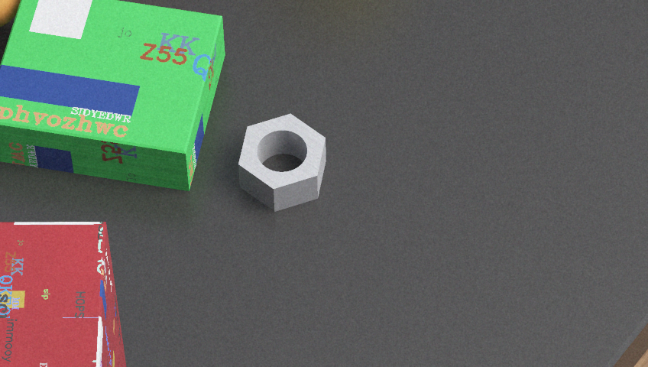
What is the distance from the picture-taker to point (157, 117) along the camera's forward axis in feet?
3.720

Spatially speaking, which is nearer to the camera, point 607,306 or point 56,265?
point 56,265

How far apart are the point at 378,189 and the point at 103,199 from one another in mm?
111

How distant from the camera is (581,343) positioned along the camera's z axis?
110.7cm

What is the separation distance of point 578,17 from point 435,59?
64 mm

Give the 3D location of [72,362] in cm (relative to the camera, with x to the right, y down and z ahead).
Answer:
(-8.5, 6.0, 95.4)

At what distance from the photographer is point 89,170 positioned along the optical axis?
115.0 centimetres

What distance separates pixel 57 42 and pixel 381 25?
0.138m

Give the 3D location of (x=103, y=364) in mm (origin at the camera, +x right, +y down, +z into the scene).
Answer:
(-75, 62, 972)

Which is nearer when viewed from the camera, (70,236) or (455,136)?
(70,236)

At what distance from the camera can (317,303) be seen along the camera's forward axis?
1.119m

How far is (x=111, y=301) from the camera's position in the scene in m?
1.007

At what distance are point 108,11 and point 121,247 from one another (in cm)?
10.0

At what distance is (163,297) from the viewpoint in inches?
44.14

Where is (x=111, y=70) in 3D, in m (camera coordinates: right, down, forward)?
(-0.086, -0.045, 1.147)

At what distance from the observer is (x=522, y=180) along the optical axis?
1150mm

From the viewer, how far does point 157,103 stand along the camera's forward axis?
44.79 inches

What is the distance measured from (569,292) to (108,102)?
199mm

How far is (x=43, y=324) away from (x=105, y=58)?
213 mm

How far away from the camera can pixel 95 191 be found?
1149 mm
